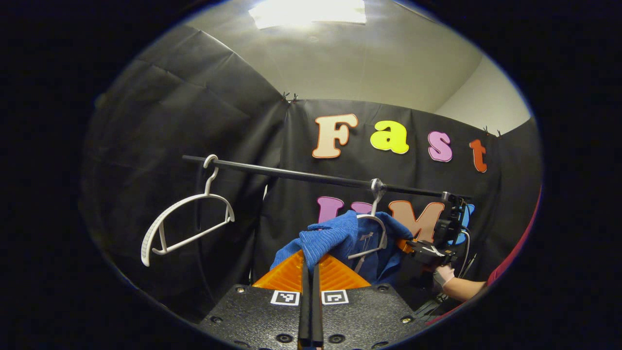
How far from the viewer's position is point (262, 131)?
0.85m

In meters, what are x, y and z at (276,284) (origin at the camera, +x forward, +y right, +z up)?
(0.077, -0.023, -0.080)

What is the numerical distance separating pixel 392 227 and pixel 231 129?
0.76 m

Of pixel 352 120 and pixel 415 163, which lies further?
pixel 352 120

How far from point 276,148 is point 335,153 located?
0.38 m

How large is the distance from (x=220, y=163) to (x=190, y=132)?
352 millimetres

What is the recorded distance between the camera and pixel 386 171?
2.483 ft

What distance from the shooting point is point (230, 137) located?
0.64 metres

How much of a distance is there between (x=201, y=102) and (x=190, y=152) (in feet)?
0.78

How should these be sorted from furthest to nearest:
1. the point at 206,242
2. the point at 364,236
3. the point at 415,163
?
the point at 415,163, the point at 206,242, the point at 364,236

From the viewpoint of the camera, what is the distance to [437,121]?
0.72m

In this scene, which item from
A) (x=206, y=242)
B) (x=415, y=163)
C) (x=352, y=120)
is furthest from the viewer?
(x=352, y=120)

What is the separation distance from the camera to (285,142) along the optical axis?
1.01 m

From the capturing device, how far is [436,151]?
69.5 centimetres

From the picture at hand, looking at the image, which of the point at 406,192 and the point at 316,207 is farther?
the point at 316,207

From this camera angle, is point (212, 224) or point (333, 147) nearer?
point (212, 224)

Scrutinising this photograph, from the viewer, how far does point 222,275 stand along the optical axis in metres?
0.59

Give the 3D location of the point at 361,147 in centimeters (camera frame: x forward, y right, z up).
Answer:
(83.5, 28.2, 19.7)

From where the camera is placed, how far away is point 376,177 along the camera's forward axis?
765 mm

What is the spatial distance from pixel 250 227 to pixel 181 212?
18.54 inches

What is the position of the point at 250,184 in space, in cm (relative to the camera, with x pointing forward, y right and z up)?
(79.7, -33.4, -4.2)

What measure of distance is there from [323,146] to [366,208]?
465mm

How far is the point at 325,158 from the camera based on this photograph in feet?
2.89
